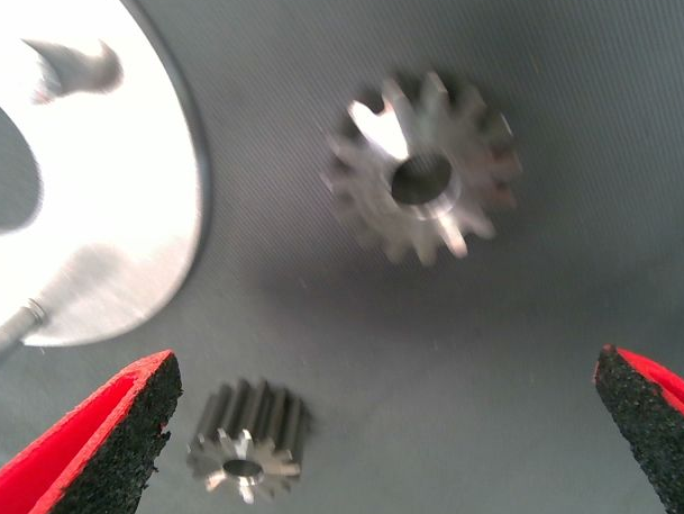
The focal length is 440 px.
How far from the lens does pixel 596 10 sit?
9.6 cm

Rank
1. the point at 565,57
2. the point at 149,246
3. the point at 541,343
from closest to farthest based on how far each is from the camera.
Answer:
the point at 565,57 < the point at 149,246 < the point at 541,343

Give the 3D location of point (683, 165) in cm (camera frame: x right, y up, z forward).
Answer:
(9.1, 2.4, 11.2)

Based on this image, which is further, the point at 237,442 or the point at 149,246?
the point at 237,442

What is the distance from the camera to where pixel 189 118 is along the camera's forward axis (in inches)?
4.28

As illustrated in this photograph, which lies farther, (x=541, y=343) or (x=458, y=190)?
(x=541, y=343)

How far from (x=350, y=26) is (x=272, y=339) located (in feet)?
0.336

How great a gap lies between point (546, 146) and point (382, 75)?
0.153 ft

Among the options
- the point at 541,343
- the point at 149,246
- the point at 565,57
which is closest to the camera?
the point at 565,57

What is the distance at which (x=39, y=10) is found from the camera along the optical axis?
0.093 meters

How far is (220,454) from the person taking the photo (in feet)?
0.503

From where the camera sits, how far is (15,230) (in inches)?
5.12

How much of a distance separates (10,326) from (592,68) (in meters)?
0.182

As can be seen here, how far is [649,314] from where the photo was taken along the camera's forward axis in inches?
5.44

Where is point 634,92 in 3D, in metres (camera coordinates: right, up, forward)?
(0.072, 0.040, 0.104)

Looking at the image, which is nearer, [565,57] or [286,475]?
[565,57]

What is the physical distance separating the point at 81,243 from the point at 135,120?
4.4cm

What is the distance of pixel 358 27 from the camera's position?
100 mm

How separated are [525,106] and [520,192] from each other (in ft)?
0.077

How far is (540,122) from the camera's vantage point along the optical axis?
108mm

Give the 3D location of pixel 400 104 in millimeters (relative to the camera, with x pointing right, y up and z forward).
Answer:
(14, 36, 102)

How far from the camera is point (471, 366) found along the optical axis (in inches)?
6.14

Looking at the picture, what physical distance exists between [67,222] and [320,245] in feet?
0.237
